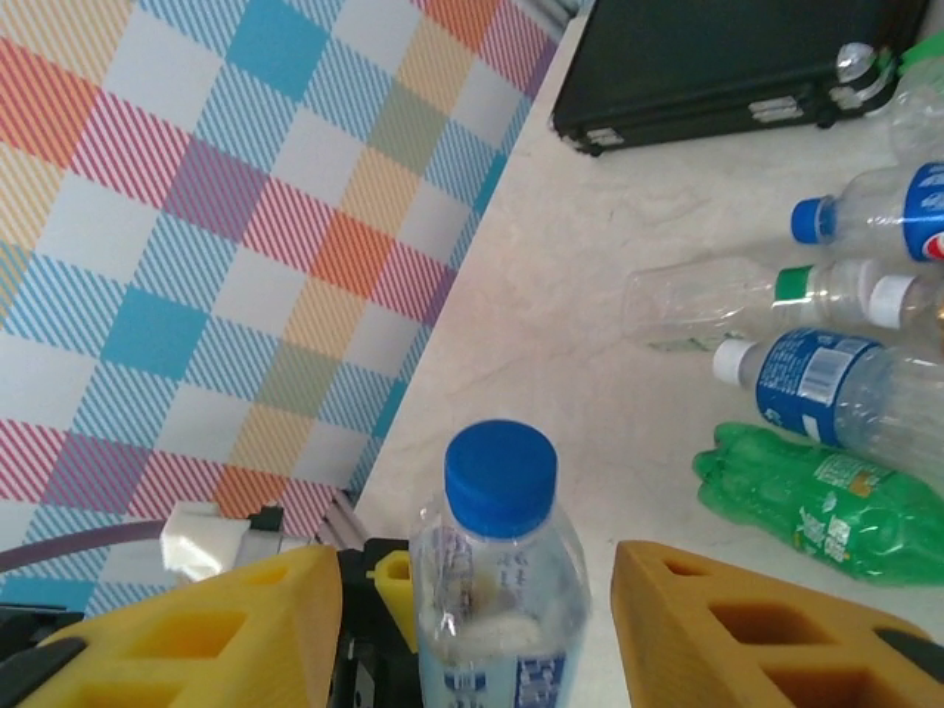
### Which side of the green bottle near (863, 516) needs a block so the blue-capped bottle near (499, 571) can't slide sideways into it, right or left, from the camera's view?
left

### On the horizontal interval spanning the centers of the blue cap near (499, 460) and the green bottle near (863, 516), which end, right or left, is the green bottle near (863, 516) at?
right

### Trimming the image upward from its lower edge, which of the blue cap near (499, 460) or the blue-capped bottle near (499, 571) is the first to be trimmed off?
the blue-capped bottle

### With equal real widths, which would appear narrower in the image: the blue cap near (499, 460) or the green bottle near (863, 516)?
the green bottle

